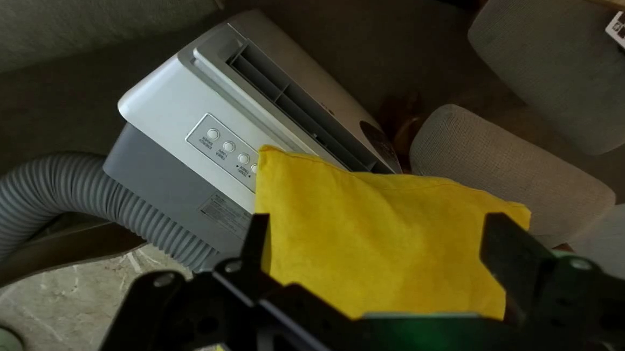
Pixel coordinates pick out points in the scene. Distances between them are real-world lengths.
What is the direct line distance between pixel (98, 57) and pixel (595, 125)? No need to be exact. 1.37 metres
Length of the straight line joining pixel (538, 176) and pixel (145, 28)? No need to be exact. 0.89 metres
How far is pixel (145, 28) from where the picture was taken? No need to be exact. 0.62 metres
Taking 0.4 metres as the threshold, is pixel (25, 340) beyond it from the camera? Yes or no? yes
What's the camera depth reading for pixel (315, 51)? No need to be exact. 1.23 metres
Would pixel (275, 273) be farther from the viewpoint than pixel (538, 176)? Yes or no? no
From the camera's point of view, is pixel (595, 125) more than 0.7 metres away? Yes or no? yes
